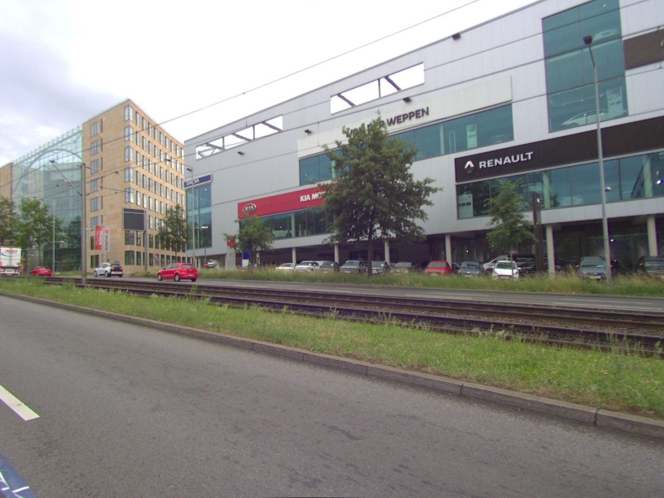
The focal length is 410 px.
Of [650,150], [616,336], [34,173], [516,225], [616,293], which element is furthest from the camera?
[650,150]

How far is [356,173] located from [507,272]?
1238 cm

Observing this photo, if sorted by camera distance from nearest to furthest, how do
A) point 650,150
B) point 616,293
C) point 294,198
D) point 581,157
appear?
point 616,293 → point 650,150 → point 581,157 → point 294,198

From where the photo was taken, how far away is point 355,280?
96.4ft

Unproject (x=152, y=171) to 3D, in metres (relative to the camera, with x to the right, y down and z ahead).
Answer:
(-34.20, -14.35, 77.56)

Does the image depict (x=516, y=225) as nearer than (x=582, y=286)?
No

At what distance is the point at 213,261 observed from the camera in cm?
6833

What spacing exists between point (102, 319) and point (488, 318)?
956 cm

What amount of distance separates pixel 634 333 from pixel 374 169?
19639 millimetres

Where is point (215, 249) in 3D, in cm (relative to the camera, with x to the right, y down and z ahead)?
(-1568, 5, 5501)

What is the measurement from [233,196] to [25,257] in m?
30.6

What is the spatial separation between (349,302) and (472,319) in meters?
4.54

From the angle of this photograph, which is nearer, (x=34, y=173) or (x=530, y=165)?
(x=34, y=173)

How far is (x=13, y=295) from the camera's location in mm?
15643

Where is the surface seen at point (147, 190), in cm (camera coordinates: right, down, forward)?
(-3405, -1046, 7491)

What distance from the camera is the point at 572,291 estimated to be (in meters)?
21.2

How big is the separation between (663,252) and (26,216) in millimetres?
79355

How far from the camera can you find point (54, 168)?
925 inches

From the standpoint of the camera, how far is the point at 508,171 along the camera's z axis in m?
33.1

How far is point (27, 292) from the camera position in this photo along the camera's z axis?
54.8 ft

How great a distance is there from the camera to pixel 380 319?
35.0 ft

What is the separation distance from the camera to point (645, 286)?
19588 millimetres

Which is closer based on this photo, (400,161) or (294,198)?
(400,161)
